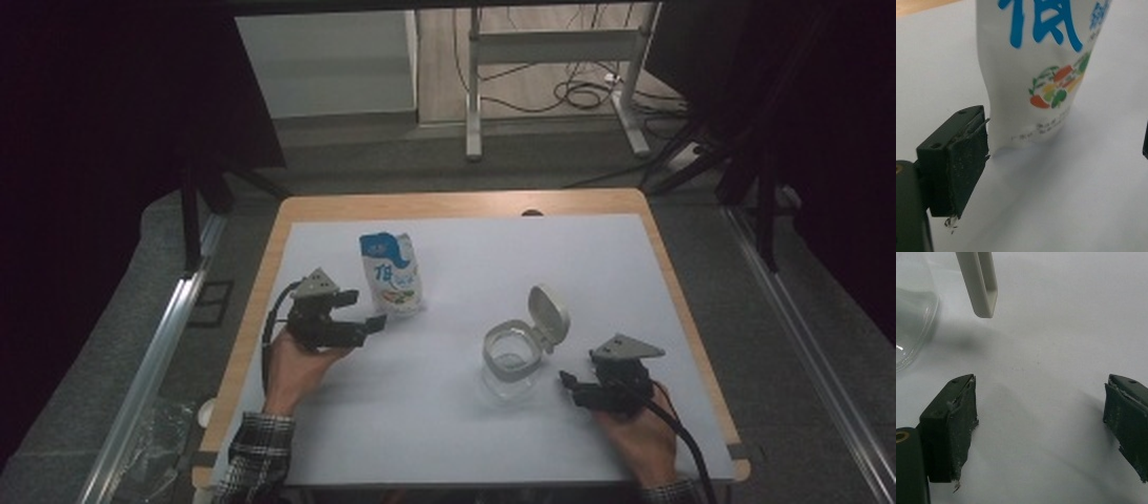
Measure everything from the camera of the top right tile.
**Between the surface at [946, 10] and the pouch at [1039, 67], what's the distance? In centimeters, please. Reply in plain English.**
Straight-line distance, the surface at [946, 10] to the pouch at [1039, 67]: 23.8 cm.

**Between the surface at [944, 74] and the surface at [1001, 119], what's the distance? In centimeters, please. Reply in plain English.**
Straight-line distance, the surface at [944, 74] to the surface at [1001, 119]: 10.8 cm.

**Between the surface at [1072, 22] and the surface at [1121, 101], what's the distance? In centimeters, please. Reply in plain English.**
Straight-line distance, the surface at [1072, 22] to the surface at [1121, 101]: 14.0 cm.

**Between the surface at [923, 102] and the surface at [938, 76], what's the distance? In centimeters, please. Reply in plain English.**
Straight-line distance, the surface at [923, 102] to the surface at [938, 76]: 3.4 cm.

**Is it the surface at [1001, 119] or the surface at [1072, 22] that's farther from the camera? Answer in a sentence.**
In this photo, of the surface at [1001, 119] and the surface at [1072, 22], the more distant one is the surface at [1001, 119].

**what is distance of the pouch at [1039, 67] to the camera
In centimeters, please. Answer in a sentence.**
The pouch at [1039, 67] lies at roughly 11.9 cm from the camera.

